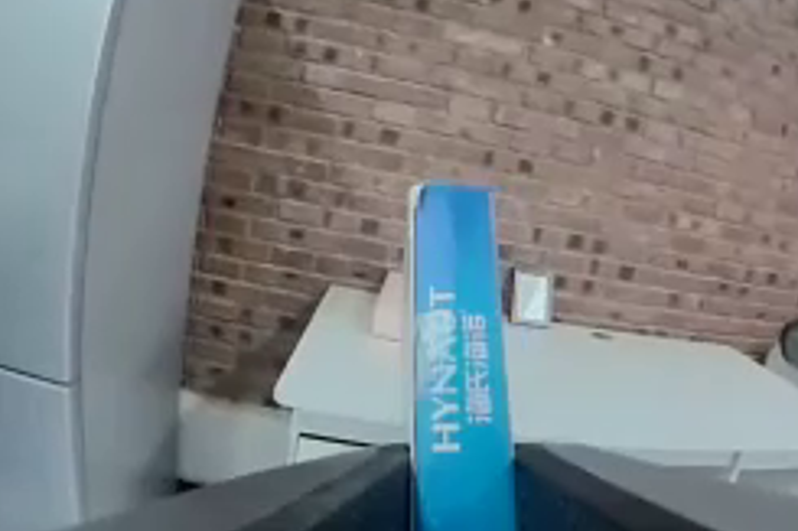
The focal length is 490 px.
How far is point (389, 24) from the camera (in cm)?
117.7
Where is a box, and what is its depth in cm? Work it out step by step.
Location: (457, 399)
Endpoints: (412, 391), (507, 390)
Size in the image = sqrt((507 - 412)**2 + (391 - 390)**2) = 95 px
Actual size ~ 2.3 cm
Depth = focal length * actual size / size in the image = 490 * 2.3 / 95 = 11.9 cm
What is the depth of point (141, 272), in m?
0.84
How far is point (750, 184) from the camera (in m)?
1.40
